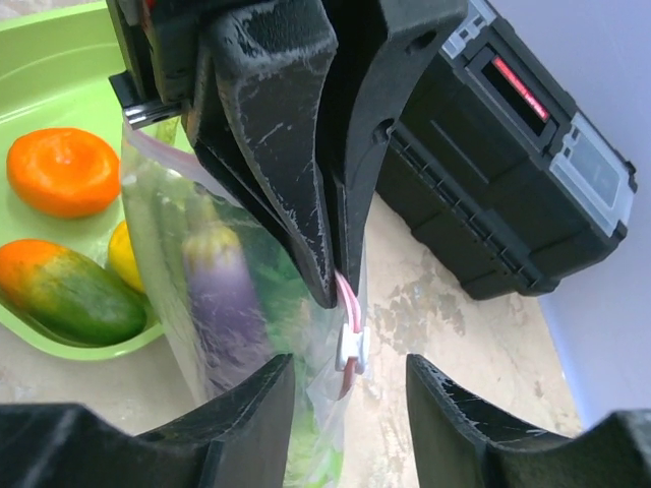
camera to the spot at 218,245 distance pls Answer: 19.0 cm.
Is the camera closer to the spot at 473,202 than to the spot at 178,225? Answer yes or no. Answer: No.
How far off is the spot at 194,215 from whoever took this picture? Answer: 18.7 cm.
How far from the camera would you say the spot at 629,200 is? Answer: 49.7 cm.
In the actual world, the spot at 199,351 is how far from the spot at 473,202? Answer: 36.3 cm.
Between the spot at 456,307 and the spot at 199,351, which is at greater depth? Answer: The spot at 456,307.
